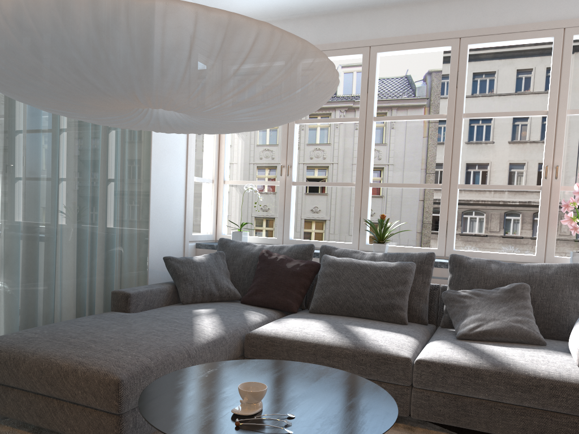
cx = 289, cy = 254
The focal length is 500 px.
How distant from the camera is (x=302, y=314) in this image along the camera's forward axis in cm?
332

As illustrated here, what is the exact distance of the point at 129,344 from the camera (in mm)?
2362

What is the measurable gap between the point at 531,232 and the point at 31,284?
184 feet

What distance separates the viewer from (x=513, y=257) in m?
3.67

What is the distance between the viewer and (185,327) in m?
2.76

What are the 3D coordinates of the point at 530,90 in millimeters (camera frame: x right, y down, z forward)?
(24925, -17007, 51680)

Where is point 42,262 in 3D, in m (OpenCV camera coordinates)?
(-1.46, 0.05, 2.96)

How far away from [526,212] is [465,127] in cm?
1148

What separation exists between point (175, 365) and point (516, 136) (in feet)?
189

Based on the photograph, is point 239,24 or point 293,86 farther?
point 293,86

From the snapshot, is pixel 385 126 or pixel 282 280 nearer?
pixel 282 280

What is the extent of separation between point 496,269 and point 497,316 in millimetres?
431

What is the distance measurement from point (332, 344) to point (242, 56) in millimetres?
1641

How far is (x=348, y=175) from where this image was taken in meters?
61.5

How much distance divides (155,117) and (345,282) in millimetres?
1698

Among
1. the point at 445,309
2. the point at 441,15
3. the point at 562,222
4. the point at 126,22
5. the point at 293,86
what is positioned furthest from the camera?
the point at 441,15

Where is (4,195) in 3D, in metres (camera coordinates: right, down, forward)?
(-1.54, -0.32, 2.71)

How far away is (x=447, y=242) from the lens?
152 inches

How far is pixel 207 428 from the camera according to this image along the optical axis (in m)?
1.40

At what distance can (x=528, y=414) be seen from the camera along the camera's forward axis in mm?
2284

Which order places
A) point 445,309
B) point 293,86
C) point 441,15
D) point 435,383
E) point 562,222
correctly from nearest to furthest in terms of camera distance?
1. point 293,86
2. point 435,383
3. point 445,309
4. point 562,222
5. point 441,15

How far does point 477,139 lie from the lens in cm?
5499
